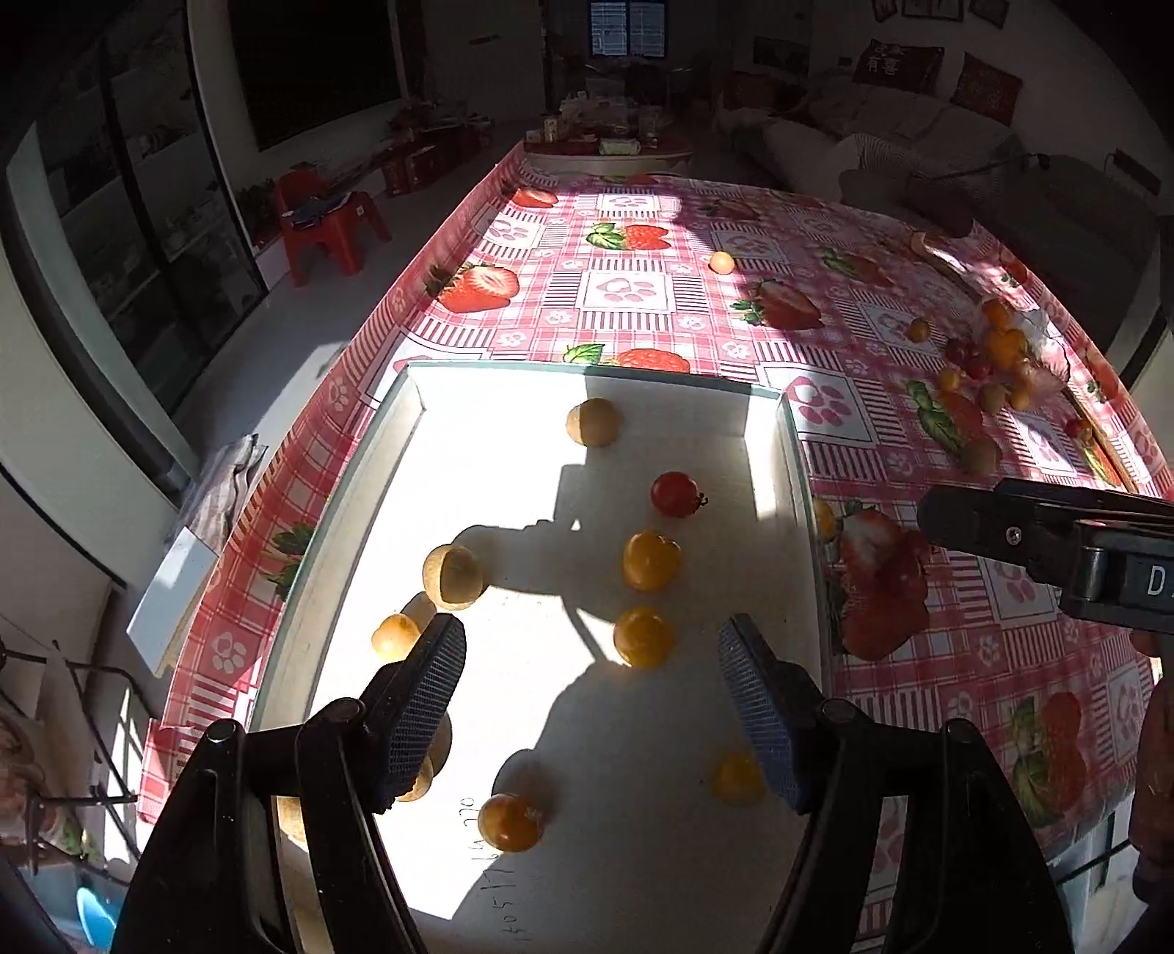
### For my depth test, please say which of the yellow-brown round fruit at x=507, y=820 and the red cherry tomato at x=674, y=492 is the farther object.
red cherry tomato

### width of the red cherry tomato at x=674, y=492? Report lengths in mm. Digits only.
22

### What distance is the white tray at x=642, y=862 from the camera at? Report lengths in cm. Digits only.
12.4

